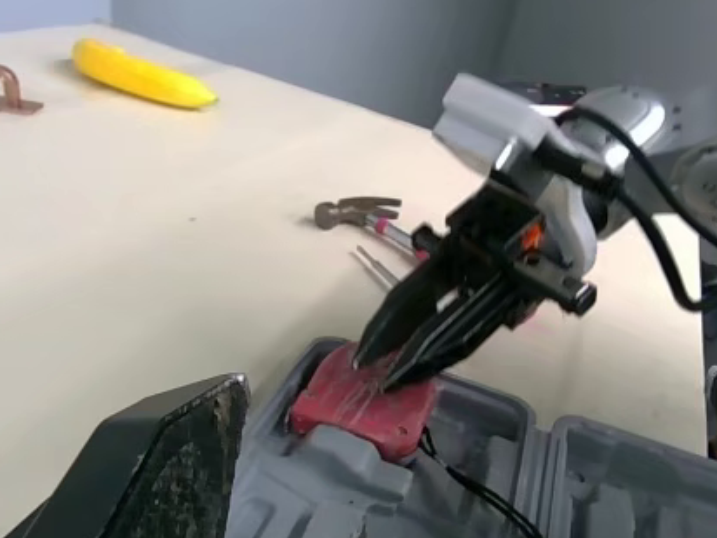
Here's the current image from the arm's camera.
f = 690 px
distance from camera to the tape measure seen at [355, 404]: 11.9 inches
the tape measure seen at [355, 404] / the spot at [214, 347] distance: 3.6 inches
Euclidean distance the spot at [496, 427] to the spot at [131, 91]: 21.0 inches
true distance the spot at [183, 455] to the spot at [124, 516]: 0.6 inches
